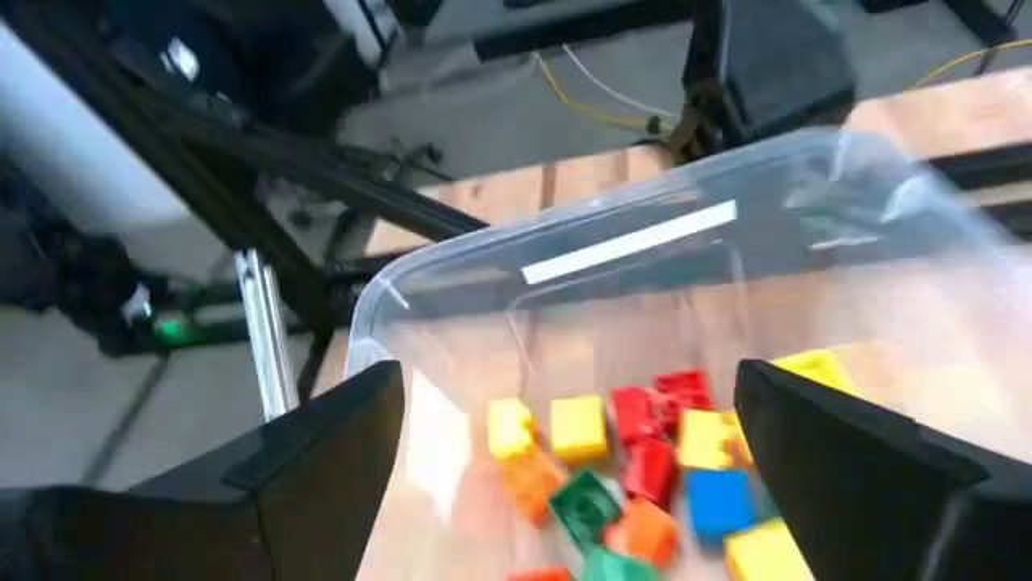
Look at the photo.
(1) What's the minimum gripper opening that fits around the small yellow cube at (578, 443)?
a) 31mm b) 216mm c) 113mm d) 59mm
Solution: a
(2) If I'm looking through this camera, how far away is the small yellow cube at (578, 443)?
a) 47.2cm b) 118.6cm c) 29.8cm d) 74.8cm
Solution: c
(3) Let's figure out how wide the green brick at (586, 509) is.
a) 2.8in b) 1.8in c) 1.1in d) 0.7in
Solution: c
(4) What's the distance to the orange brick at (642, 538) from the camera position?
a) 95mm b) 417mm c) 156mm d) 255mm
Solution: d
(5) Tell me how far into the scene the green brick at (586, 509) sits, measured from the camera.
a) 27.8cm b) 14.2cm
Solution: a
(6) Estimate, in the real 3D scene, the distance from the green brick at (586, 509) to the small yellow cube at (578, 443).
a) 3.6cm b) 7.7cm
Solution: a
